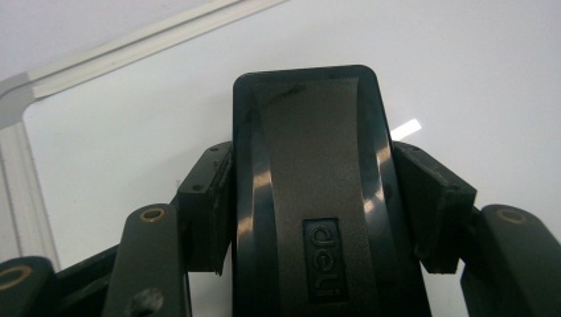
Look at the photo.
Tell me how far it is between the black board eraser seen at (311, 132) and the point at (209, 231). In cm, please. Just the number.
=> 4.0
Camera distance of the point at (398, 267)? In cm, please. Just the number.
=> 7.0
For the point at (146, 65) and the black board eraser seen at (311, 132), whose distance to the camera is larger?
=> point at (146, 65)
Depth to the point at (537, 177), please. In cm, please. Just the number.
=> 12.1
